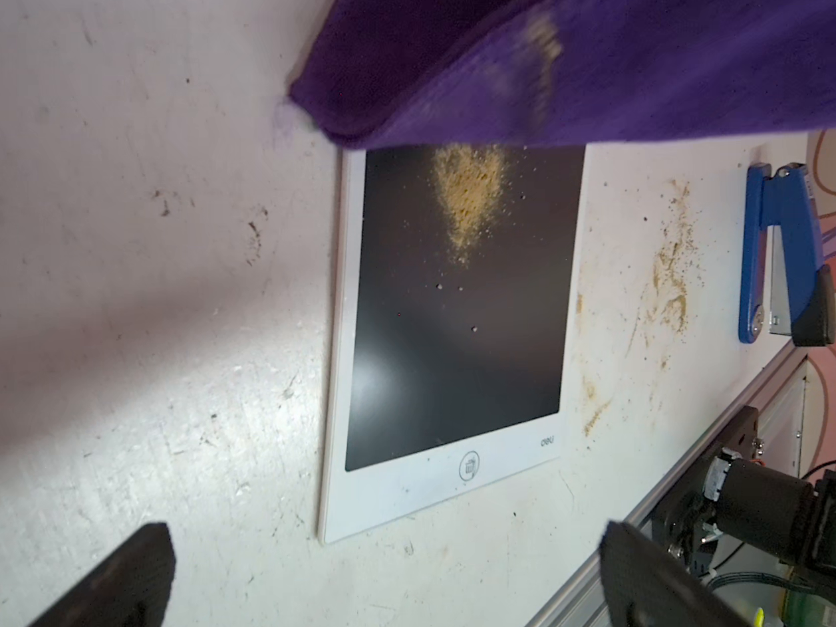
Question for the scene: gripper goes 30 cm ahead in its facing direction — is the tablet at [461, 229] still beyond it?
No.

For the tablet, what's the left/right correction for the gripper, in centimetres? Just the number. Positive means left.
-3.5

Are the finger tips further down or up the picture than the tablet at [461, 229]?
Down.

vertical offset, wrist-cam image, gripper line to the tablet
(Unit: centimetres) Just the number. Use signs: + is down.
-2.5

